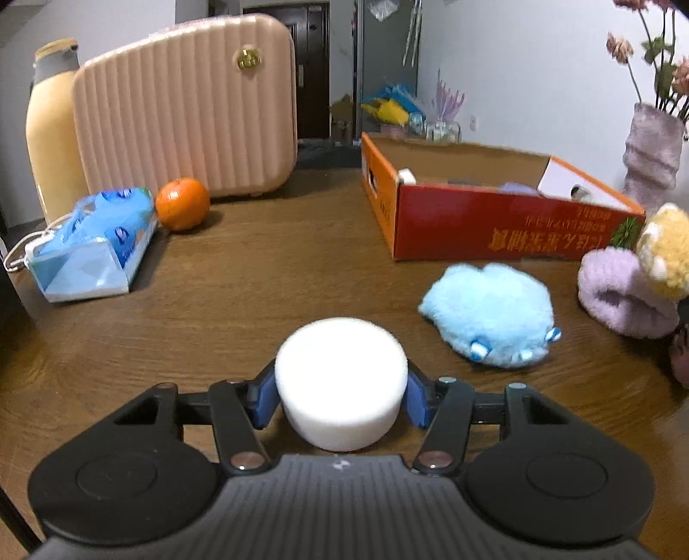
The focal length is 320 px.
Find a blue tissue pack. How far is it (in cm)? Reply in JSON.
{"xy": [91, 257], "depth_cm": 20.2}
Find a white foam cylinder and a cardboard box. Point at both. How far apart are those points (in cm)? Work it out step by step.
White foam cylinder: at (340, 370), depth ≈ 12.4 cm
Cardboard box: at (455, 214), depth ≈ 24.1 cm
Offset in the image plane ≈ 12.8 cm
Depth offset = 24.1 - 12.4 = 11.7 cm
Total distance = √(offset in the image plane² + depth offset²) = √(12.8² + 11.7²) = 17.3 cm
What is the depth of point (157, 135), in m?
0.308
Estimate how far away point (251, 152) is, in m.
0.343
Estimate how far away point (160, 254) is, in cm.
28.2
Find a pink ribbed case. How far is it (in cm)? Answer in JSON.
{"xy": [168, 106], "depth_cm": 29.0}
